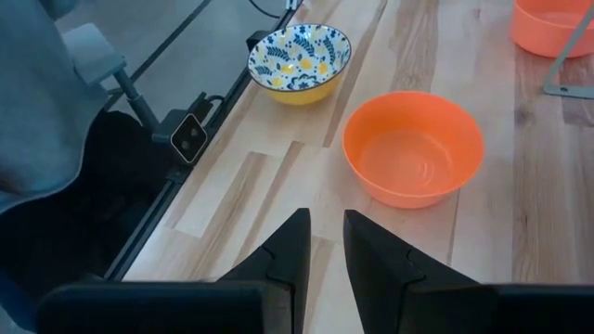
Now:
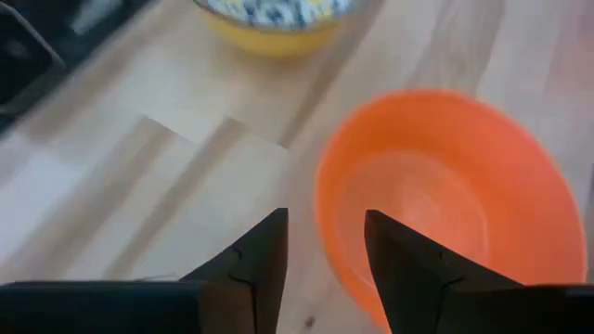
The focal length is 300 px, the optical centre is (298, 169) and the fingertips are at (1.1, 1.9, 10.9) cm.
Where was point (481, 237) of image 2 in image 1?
[446, 161]
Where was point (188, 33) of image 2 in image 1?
[261, 106]
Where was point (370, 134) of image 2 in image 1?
[369, 123]
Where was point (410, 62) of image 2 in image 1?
[386, 87]
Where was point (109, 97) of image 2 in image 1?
[231, 147]
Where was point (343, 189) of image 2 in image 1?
[364, 157]
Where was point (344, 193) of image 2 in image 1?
[365, 158]
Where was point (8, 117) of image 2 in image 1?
[190, 167]
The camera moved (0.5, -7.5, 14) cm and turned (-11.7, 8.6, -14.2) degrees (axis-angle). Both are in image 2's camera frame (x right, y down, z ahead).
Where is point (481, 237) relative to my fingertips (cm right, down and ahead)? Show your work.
Same point in image 1: (446, 161)
Lens distortion: small
With the camera's turn undone = (446, 161) rotated by (11.7, -8.6, 14.2) degrees = (400, 131)
Disparity in y = 131 - 237 = -106 px
Pixels from centre = 131 - 169 = -38 px
Depth = (focal length * move down - pixels from centre * move ahead) / disparity = (300 * (-7.5) - (-38) * 14) / (-106) = (-2250 - (-532)) / (-106) = -1718 / (-106) = 16.2 cm
Right of the camera: about 10.0 cm
Down from the camera: about 3.8 cm
From the fingertips = (right, down, depth) - fingertips = (10.0, 3.8, 16.2) - (1.1, 1.9, 10.9) = (8.9, 1.9, 5.3) cm
Between the fingers? no
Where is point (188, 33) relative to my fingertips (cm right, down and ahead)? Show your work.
Same point in image 1: (261, 106)
Lens distortion: small
With the camera's turn undone = (261, 106) rotated by (11.7, -8.6, 14.2) degrees = (237, 22)
Disparity in x = 237 - 188 = 49 px
Pixels from centre = 237 - 298 = -61 px
Depth = (focal length * move right - pixels from centre * move ahead) / disparity = (300 * 0.5 - (-61) * 14) / 49 = (150 - (-854)) / 49 = 1004 / 49 = 20.5 cm
Right of the camera = (x - centre x) * depth / focal length = (188 - 298) * 20.5 / 300 = -7.5 cm
Down from the camera = (y - centre y) * depth / focal length = (33 - 169) * 20.5 / 300 = -9.3 cm
From the fingertips = (right, down, depth) - fingertips = (-7.5, -9.3, 20.5) - (1.1, 1.9, 10.9) = (-8.6, -11.2, 9.6) cm
Between the fingers? no
